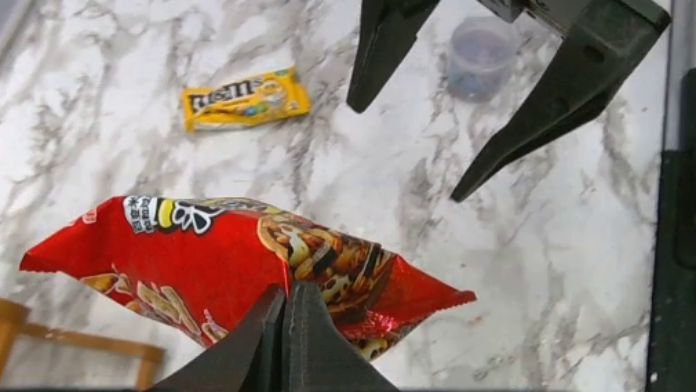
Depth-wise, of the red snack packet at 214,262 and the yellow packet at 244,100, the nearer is the red snack packet.
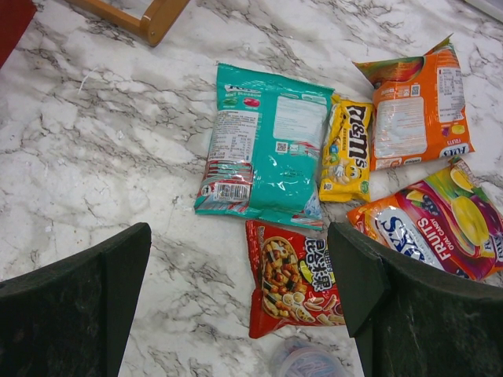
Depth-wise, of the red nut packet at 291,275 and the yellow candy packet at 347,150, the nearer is the red nut packet.
